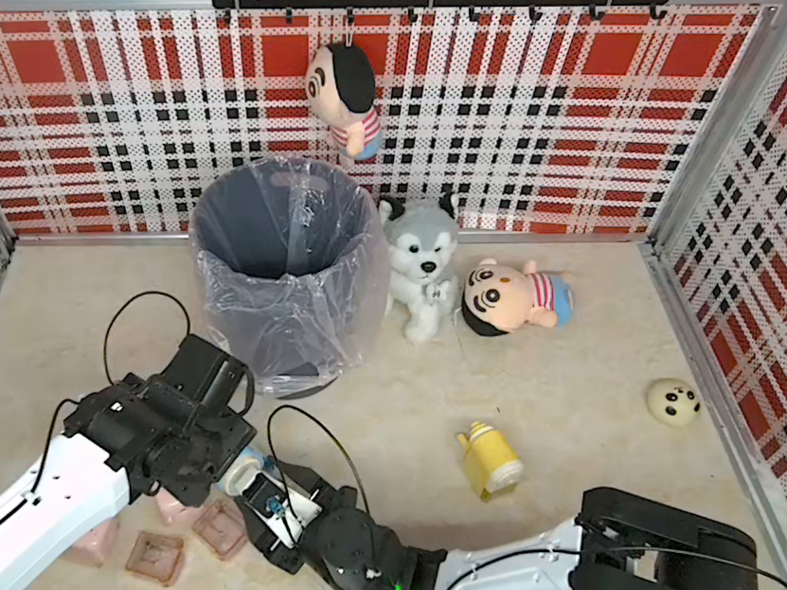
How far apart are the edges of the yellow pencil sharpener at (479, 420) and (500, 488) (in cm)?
8.9
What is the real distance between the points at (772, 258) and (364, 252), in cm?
62.1
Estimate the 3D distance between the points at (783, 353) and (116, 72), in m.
1.040
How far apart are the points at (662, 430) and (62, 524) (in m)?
0.848
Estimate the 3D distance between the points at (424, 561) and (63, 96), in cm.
84.0
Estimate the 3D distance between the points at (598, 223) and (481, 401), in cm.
46.5
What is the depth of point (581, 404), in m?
1.026
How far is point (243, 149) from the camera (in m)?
1.159
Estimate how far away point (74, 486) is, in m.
0.498
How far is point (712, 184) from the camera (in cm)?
113.6
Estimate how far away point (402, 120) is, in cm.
111.7
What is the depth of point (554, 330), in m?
1.069
